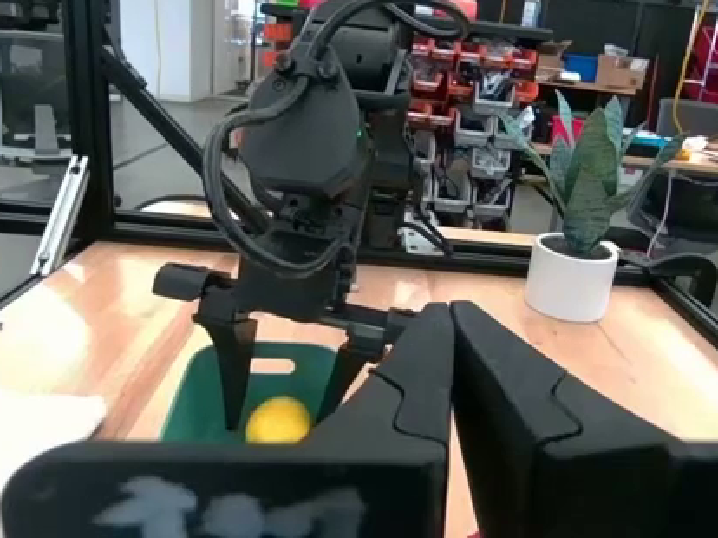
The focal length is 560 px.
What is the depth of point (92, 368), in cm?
45.0
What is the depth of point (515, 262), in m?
0.732
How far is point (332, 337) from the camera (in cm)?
52.9
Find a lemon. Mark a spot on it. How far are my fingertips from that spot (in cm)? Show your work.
Where the fingertips would meet: at (448, 325), depth: about 10.9 cm
Lemon: at (276, 419), depth: about 35.9 cm
Ahead = object depth - fingertip depth = 35.9 - 10.9 = 25.0 cm
Right of the fingertips: about -8.5 cm
Down from the fingertips: about 10.3 cm
Total distance = sqrt(ahead^2 + right^2 + down^2) = sqrt(25.0^2 + (-8.5)^2 + 10.3^2) = 28.3 cm
